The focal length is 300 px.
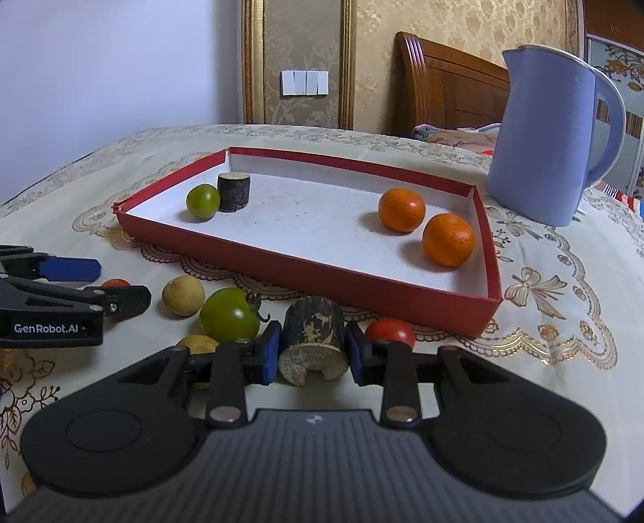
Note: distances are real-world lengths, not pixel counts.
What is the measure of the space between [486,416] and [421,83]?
4.156ft

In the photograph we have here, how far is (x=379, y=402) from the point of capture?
0.439 feet

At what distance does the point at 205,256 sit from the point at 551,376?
0.255m

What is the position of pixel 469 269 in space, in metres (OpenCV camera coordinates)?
(0.124, 0.012, 0.216)

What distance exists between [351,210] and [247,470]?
27.1 centimetres

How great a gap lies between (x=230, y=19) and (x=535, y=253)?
1.072m

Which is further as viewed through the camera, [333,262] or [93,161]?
[93,161]

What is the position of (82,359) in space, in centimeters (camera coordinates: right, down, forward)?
(-14.6, 6.7, 14.0)

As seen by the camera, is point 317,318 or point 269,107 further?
point 269,107

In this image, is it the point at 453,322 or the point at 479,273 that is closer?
the point at 453,322

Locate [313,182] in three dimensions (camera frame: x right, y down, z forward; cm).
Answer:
(0.0, -8.6, 35.3)

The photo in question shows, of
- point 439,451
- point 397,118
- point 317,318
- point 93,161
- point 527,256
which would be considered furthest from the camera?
point 397,118

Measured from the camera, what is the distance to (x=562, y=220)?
294 mm

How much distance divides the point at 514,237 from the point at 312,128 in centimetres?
49.4

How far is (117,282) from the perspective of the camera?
0.577ft

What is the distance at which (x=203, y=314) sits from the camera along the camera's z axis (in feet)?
0.510

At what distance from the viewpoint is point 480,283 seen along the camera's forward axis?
192 mm

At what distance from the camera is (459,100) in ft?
3.717

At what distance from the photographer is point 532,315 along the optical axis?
0.177 meters

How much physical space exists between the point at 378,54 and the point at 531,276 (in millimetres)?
1131

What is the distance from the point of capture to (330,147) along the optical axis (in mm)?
496

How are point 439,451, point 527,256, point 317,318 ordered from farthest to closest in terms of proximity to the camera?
point 527,256
point 317,318
point 439,451

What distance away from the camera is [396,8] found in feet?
2.938
